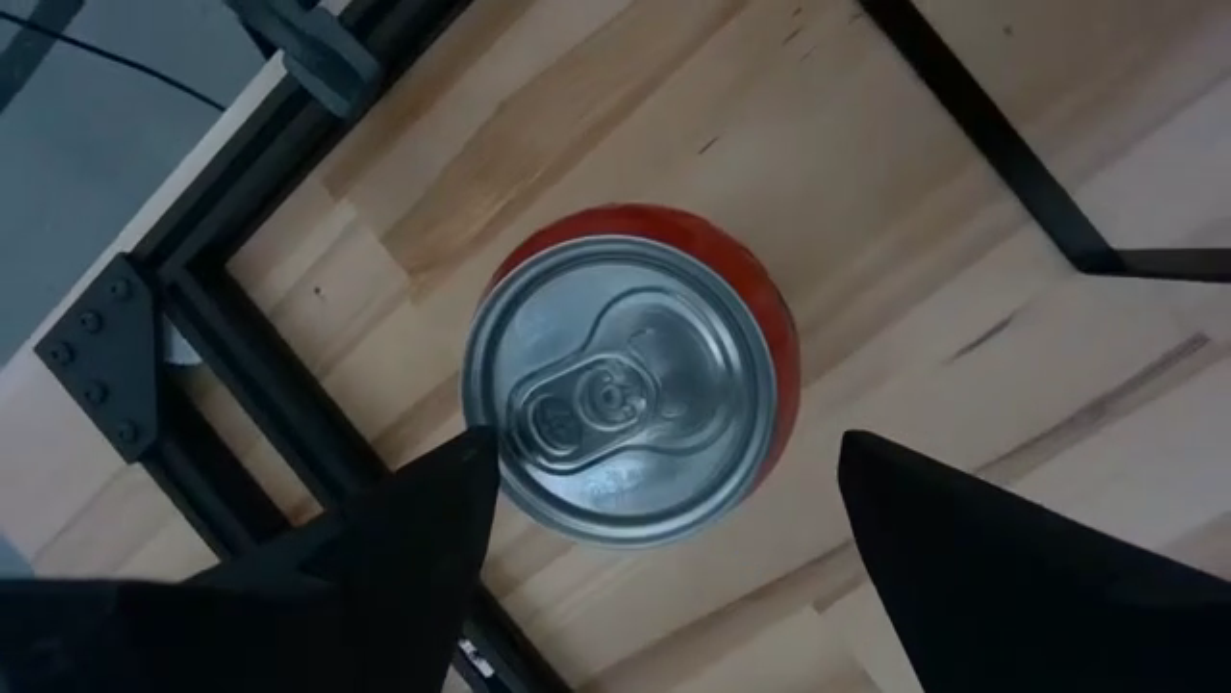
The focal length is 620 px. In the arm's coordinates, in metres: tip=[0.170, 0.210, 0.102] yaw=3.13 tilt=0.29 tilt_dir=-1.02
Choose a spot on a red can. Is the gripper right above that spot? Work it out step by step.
Red can: at (620, 387)
Going straight down, the gripper lands at: (677, 460)
Error right in the image: about -0.008 m
Error up in the image: about 0.014 m
Image right, in the arm's axes = (cos(yaw), sin(yaw)) = (cos(3.13), sin(3.13)) = (-1.000, 0.012)
Image up, in the arm's axes = (-sin(yaw), cos(yaw)) = (-0.012, -1.000)
Move = error right * image right + error up * image up = -0.008 * (-1.000, 0.012) + 0.014 * (-0.012, -1.000) = (0.008, -0.014) m
Goal = tip + move = (0.170, 0.210) + (0.008, -0.014) = (0.178, 0.196) m
Distance to move = sqrt(0.008^2 + (-0.014)^2) = 0.016 m
Lined up (within 0.02 m)? 0.016 < 0.02, so yes
